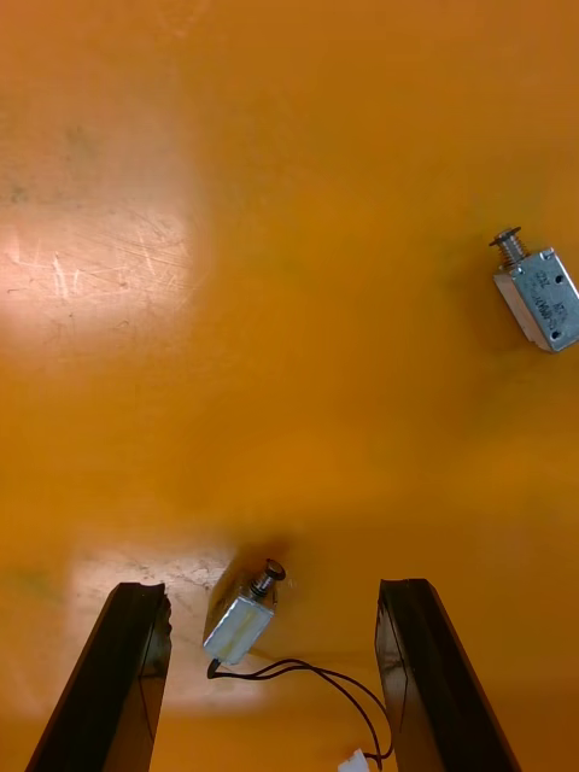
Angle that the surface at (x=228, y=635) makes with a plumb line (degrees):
89
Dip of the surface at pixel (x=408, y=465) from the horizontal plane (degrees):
0
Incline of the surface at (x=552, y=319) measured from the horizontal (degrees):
4
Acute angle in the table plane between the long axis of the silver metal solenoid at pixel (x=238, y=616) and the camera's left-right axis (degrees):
56
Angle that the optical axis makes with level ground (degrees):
76
